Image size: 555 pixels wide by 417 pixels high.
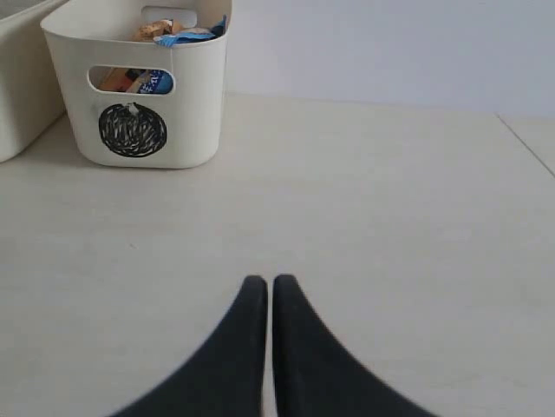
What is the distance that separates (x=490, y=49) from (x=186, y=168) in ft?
1.496

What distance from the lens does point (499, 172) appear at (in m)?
0.528

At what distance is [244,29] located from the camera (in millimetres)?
605

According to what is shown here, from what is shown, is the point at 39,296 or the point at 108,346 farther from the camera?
the point at 39,296

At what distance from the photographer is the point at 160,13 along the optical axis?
1.946 ft

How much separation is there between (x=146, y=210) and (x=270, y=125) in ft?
0.759

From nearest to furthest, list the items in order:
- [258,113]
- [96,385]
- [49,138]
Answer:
[96,385]
[49,138]
[258,113]

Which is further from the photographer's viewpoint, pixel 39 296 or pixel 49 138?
pixel 49 138

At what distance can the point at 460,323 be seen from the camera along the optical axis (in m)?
0.338

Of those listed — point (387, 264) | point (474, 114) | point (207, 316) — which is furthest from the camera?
point (474, 114)

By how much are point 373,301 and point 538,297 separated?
0.475 ft

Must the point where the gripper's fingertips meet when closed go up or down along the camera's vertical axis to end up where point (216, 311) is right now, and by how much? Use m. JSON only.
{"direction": "down", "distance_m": 0.061}

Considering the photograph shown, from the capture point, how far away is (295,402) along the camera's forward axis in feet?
0.205

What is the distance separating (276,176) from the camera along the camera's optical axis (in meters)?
0.482

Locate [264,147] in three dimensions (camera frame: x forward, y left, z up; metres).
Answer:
(0.533, 0.014, 0.054)

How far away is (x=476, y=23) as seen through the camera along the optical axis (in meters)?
0.587

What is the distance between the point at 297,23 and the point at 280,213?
306 millimetres

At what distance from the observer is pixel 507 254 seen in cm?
40.6

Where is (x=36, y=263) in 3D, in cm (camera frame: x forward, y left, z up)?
(35.4, 19.6, -6.0)

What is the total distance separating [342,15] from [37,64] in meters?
0.383

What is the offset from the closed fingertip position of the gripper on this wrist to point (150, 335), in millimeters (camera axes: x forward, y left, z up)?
(187, 89, -72)

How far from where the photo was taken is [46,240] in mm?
375

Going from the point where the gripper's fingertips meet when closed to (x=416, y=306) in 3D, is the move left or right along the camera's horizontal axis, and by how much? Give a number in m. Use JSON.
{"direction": "right", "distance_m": 0.114}

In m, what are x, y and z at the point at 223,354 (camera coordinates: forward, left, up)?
(0.077, 0.009, -0.029)

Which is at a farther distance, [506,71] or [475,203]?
[506,71]

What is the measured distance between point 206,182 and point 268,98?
23.8 centimetres

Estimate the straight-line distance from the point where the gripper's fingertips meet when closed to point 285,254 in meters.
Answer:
0.265
